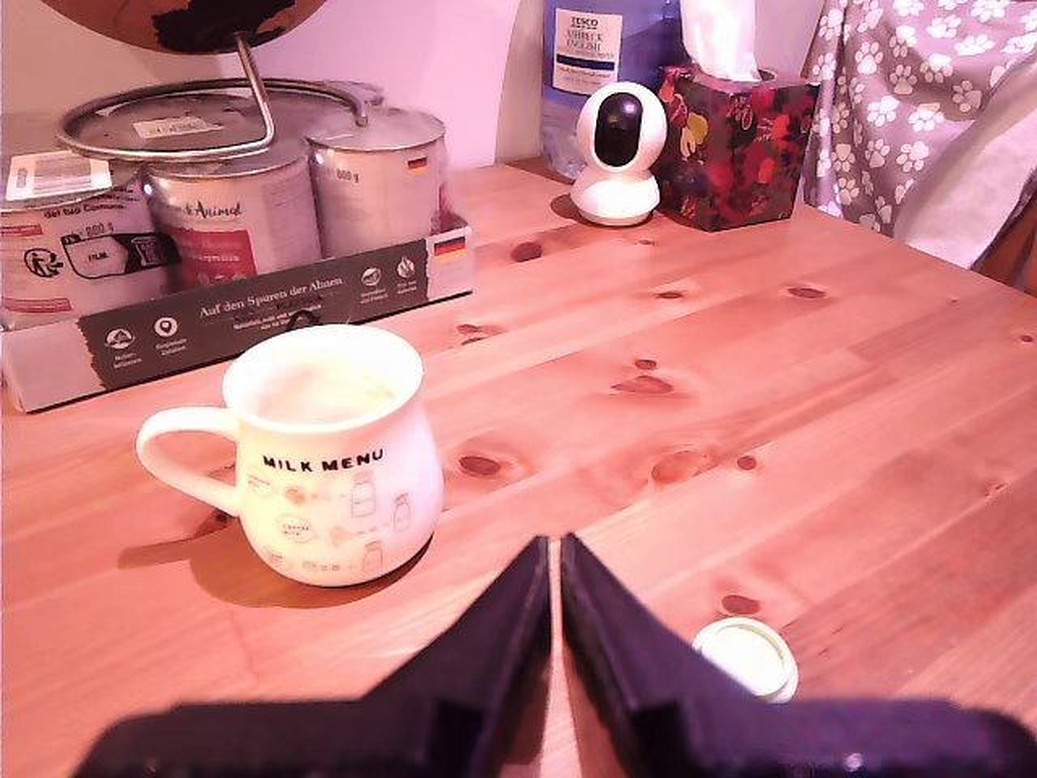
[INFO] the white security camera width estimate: 0.07 m
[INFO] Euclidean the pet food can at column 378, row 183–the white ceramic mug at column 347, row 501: 0.27 m
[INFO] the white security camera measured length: 0.12 m
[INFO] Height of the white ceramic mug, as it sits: 0.09 m
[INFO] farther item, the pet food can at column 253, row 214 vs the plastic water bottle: the plastic water bottle
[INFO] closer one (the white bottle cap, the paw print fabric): the white bottle cap
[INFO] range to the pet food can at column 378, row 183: 0.50 m
